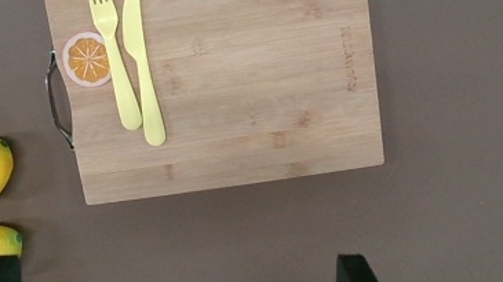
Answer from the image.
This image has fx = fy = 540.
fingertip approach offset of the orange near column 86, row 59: 392mm.
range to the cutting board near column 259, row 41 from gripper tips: 400mm.
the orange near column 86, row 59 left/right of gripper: Left.
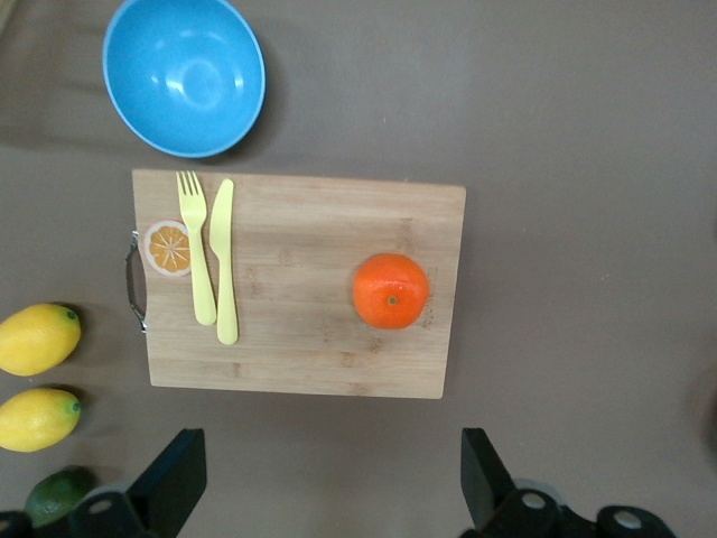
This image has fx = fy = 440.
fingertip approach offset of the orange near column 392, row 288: 235mm.
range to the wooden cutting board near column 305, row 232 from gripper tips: 295mm.
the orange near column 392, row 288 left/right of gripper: Right.
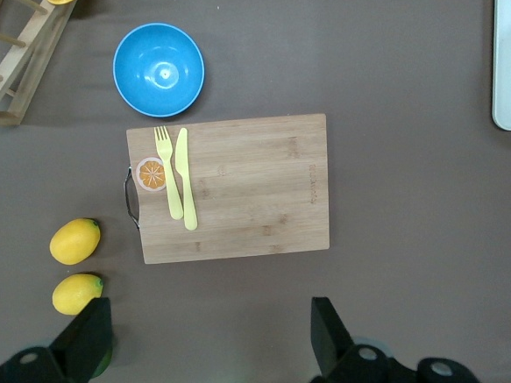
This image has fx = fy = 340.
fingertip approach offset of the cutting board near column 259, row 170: 409mm.
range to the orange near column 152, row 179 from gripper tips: 421mm.
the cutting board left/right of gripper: Right.
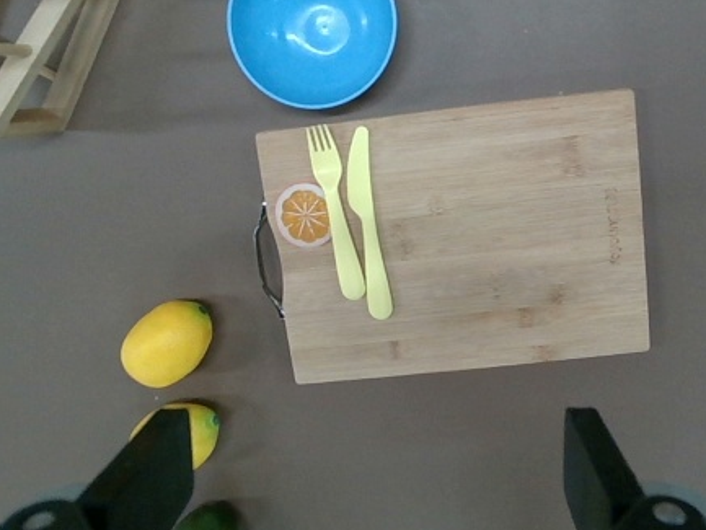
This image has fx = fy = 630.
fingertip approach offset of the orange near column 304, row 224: 393mm.
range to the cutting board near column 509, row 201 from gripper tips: 399mm.
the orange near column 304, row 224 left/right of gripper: Left.
